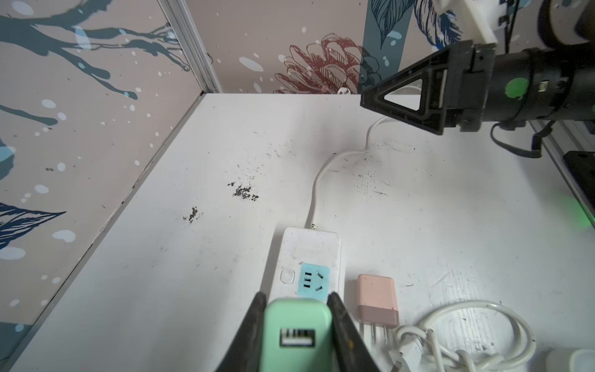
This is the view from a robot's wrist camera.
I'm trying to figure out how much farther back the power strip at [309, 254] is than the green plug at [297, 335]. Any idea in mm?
190 mm.
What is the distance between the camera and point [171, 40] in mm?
499 mm.
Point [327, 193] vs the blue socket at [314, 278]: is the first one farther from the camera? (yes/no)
Yes.
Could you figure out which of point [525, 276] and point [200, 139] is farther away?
Point [200, 139].
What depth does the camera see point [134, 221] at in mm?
363 mm.
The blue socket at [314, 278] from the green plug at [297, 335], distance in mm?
184 mm.
